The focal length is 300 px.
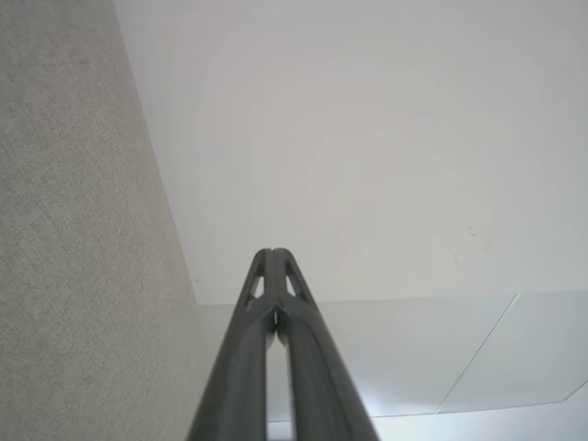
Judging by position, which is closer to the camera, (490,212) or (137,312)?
(137,312)

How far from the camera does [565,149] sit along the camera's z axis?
1.831 feet

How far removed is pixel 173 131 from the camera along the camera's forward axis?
54.7 centimetres

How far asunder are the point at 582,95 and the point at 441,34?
27.5cm

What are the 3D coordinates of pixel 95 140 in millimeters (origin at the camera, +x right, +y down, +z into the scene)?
(-165, -66, 237)

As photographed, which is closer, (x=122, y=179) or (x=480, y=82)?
(x=122, y=179)

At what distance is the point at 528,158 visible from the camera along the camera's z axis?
1.864 ft

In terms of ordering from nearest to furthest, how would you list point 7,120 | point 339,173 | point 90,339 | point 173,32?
point 7,120 < point 90,339 < point 173,32 < point 339,173

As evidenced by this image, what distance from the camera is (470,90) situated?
0.494 meters

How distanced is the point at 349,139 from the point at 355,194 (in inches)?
4.64

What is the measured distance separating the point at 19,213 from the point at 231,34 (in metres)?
0.410

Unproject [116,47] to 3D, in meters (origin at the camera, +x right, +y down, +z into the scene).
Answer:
(-0.178, -0.174, 0.285)

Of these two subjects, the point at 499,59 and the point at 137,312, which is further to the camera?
the point at 499,59

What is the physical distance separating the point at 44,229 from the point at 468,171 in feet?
2.094

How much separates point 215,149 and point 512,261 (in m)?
0.714

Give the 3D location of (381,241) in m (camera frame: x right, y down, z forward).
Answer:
(0.194, 0.045, 0.693)

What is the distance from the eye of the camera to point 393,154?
563mm

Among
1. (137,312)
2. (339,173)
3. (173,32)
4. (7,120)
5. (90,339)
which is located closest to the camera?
(7,120)

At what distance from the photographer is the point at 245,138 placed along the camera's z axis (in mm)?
547

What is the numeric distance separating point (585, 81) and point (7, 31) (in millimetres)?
732

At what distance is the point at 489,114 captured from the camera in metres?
0.518

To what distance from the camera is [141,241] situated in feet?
1.045

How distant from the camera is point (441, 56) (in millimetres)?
464
